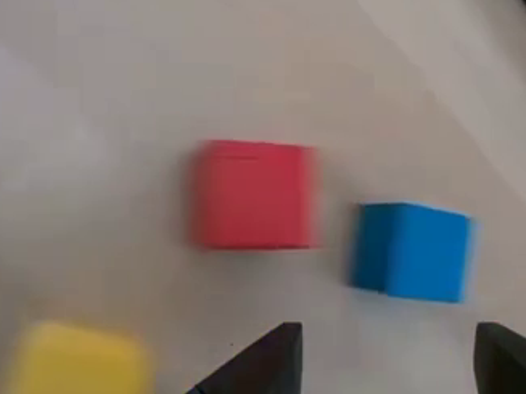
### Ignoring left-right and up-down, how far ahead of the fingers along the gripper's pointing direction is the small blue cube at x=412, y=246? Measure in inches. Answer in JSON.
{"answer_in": 2.4}

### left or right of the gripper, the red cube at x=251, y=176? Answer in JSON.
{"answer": "left"}

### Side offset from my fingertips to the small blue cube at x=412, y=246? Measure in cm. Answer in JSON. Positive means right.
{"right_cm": 1.3}

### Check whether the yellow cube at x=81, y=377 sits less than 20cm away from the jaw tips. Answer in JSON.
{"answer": true}

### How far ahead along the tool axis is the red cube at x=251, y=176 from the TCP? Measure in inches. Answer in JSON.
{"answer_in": 1.9}

